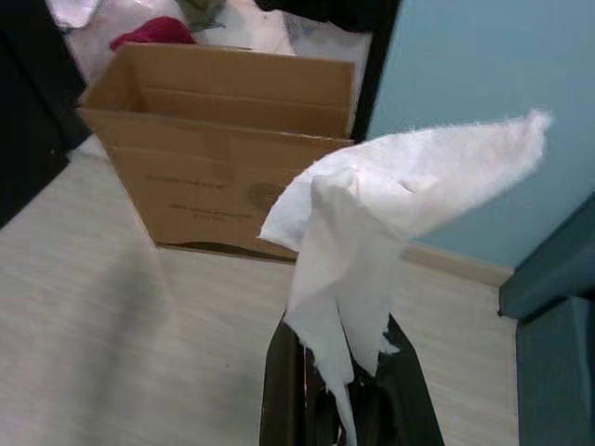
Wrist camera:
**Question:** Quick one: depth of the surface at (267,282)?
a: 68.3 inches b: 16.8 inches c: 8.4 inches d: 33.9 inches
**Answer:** d

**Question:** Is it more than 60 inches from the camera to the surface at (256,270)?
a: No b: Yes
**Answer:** a

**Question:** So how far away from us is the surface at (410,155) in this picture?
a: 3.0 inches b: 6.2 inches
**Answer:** a

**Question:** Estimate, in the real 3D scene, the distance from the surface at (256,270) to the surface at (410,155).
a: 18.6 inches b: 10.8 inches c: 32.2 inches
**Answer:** c

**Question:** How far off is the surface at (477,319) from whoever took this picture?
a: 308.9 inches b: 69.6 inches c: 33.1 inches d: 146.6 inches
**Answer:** c

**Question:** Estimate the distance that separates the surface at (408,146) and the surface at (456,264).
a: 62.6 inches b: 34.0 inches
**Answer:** b

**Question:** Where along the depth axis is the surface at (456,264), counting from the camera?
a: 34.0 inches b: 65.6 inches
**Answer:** a

